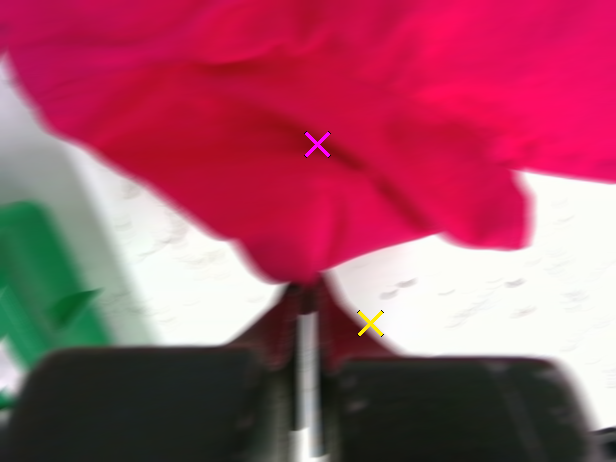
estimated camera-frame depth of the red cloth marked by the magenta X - 0.17 m
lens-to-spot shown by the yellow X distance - 0.23 m
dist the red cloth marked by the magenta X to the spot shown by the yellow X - 0.12 m
